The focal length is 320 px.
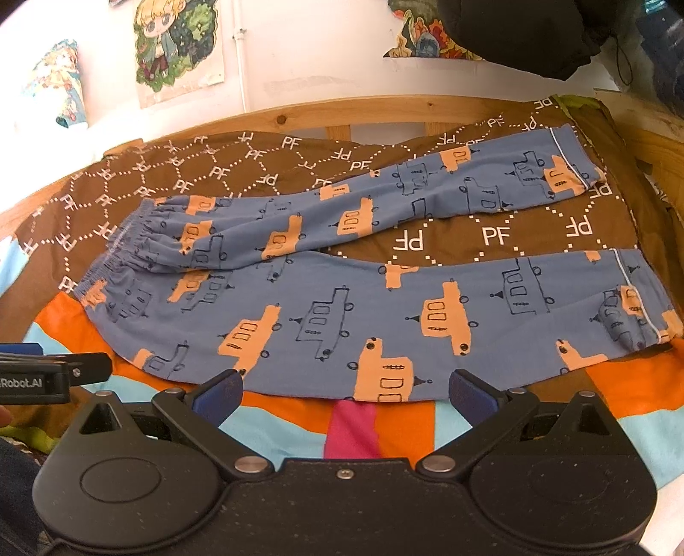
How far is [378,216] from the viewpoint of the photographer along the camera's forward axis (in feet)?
1.209

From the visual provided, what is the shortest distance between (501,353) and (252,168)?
1.621 ft

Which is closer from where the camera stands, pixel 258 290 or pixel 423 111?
pixel 258 290

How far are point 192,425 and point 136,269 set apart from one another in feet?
1.232

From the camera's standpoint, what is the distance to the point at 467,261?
325 millimetres

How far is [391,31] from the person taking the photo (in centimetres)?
48.0

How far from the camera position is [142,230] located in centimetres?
37.5

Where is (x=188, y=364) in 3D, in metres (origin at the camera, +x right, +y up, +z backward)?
(-0.142, -0.063, -0.260)

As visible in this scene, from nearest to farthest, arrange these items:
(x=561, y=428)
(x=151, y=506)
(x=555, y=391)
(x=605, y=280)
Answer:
1. (x=151, y=506)
2. (x=561, y=428)
3. (x=555, y=391)
4. (x=605, y=280)

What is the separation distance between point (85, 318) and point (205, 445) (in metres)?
0.377

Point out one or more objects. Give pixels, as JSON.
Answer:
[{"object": "dark garment", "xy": [513, 34]}]

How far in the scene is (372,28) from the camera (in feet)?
1.576

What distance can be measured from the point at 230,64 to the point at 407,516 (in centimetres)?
77.9

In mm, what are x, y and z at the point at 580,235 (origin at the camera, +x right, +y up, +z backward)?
(256, 65, -277)

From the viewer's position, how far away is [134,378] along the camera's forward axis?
0.817ft

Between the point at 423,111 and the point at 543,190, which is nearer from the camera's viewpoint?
the point at 543,190

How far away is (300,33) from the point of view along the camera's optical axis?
49.4 centimetres

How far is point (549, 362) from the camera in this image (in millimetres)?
200
